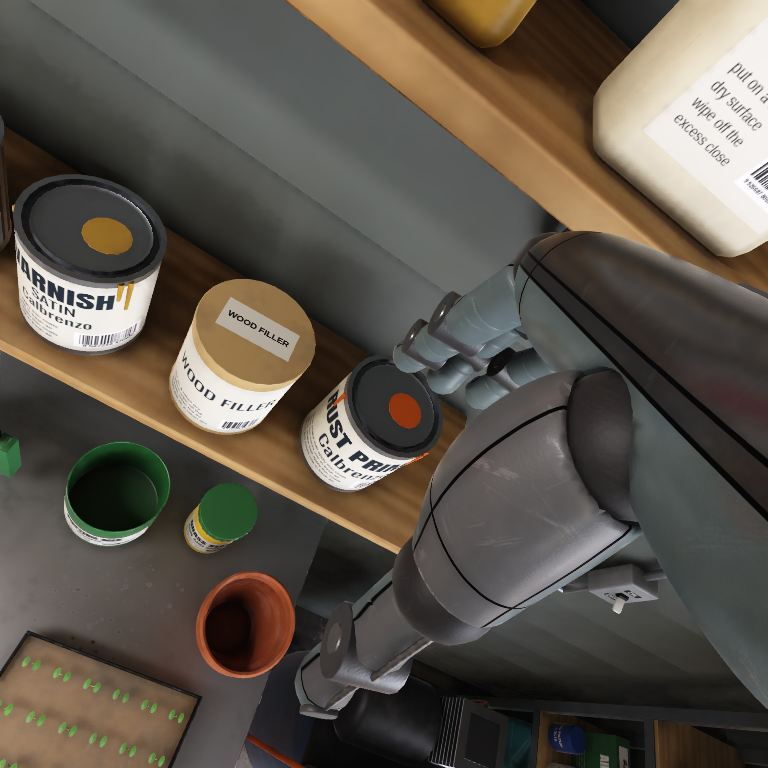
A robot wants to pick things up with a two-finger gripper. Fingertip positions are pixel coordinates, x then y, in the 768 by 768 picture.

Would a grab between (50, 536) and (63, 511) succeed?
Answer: No

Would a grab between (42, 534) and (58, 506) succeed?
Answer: No

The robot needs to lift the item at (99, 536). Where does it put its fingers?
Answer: [[99, 552], [103, 517]]

